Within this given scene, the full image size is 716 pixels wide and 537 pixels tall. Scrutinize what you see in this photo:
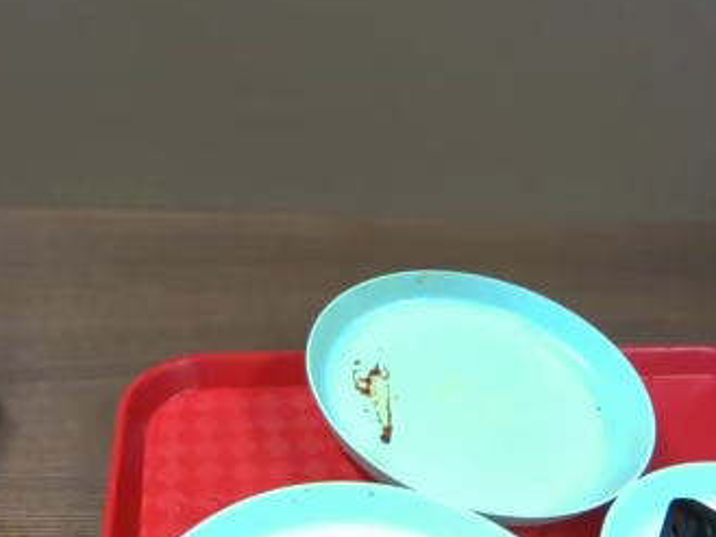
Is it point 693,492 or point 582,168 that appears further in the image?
point 582,168

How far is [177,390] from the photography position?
382mm

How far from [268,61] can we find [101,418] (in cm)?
32.0

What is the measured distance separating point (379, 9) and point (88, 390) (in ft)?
1.19

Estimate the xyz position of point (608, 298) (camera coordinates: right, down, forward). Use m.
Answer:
(0.187, 0.024, 0.547)

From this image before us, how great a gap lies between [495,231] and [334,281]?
185mm

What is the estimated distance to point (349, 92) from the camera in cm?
58.5

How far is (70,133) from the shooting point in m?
0.56

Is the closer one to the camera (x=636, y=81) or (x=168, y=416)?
(x=168, y=416)

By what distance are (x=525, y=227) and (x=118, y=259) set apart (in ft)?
1.18

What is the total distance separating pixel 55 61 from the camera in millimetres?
529

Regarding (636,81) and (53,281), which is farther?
(636,81)

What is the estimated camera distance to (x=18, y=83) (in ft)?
1.74

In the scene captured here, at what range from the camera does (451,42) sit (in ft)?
1.91

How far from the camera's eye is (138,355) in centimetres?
41.4

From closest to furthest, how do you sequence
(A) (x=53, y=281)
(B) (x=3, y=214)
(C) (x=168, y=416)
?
(C) (x=168, y=416), (A) (x=53, y=281), (B) (x=3, y=214)

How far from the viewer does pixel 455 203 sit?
2.146 ft

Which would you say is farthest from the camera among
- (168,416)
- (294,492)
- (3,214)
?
(3,214)

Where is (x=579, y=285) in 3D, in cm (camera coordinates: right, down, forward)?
(17.1, 1.4, 56.4)

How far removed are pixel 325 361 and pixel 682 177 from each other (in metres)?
0.46

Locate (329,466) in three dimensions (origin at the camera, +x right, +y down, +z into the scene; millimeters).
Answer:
(-15, 98, 348)

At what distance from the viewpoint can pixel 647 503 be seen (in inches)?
12.95

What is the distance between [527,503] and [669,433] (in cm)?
12.0
